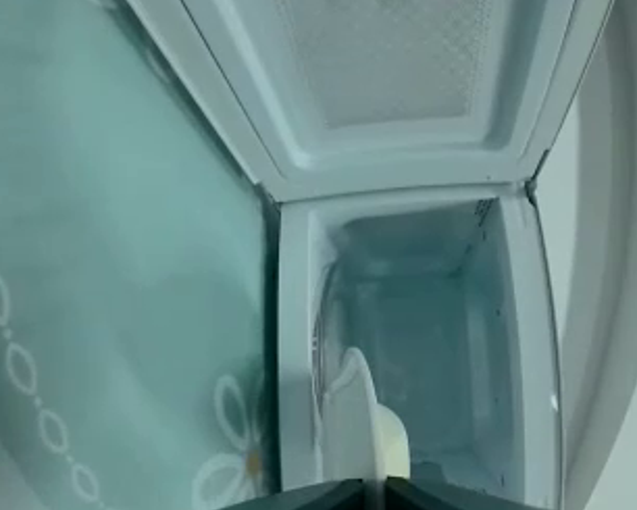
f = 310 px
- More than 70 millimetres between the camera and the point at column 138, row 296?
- Yep.
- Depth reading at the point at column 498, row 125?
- 206 millimetres.
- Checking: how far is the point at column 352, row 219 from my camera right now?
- 322 millimetres.
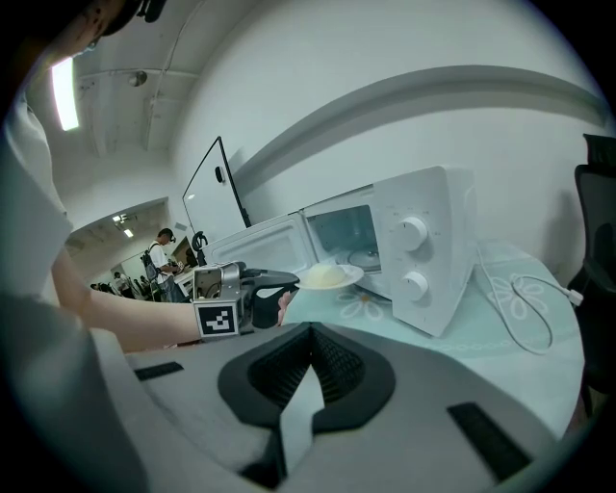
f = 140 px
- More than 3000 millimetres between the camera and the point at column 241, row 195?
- Nope.
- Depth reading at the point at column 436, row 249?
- 136 millimetres.
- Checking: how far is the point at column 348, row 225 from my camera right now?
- 598 millimetres.
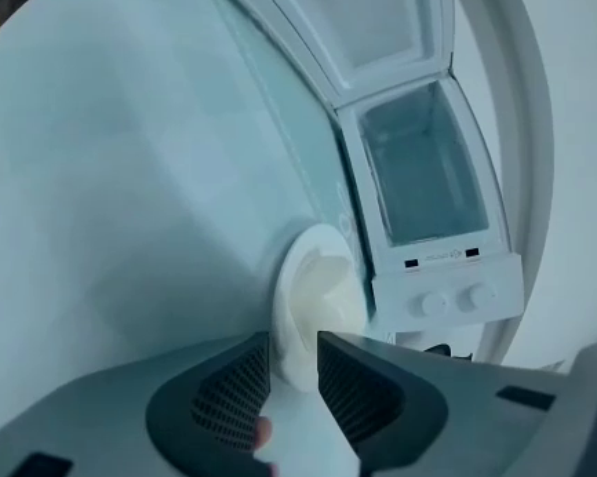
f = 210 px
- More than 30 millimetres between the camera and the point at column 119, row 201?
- Yep.
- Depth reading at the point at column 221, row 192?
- 112 millimetres.
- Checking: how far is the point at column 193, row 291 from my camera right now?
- 87 millimetres.
